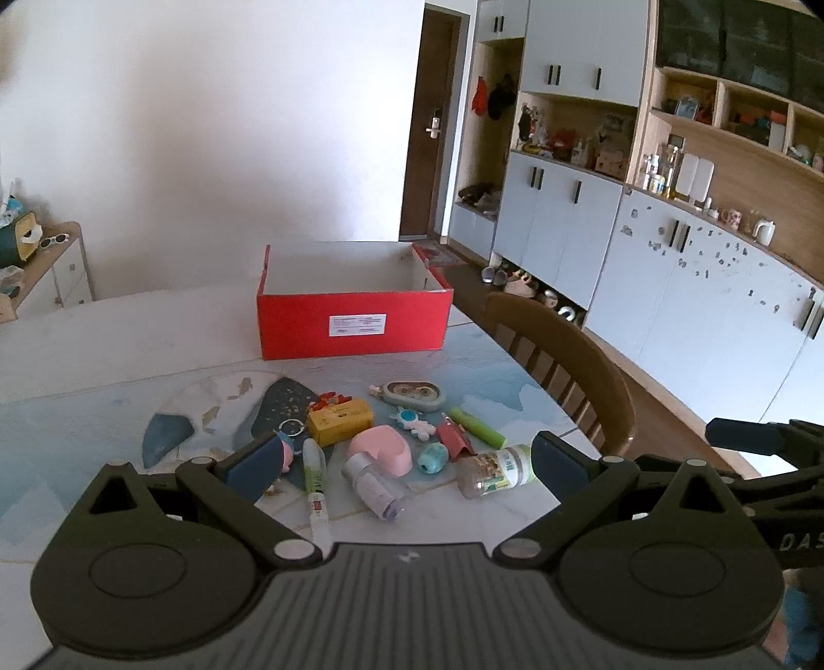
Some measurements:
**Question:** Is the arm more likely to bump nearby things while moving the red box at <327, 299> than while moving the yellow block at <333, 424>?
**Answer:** yes

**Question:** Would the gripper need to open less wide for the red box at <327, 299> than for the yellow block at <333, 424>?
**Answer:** no

